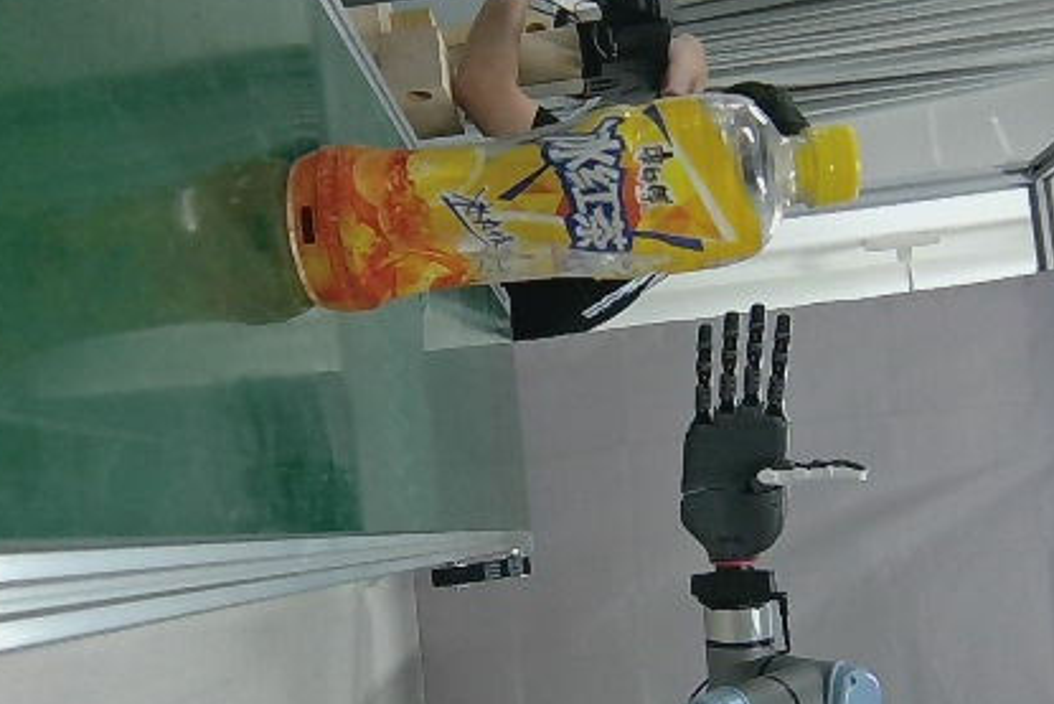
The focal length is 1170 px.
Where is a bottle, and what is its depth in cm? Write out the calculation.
Position in the image: (671, 184)
Endpoints: (564, 125), (585, 276)
Size in the image = √((585 − 564)² + (276 − 125)²) = 152 px
Actual size ≈ 5.8 cm
Distance = focal length × actual size ÷ size in the image = 1170 × 5.8 ÷ 152 = 44.6 cm
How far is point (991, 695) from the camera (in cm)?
153.7
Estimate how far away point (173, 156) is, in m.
0.33
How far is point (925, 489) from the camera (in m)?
1.56
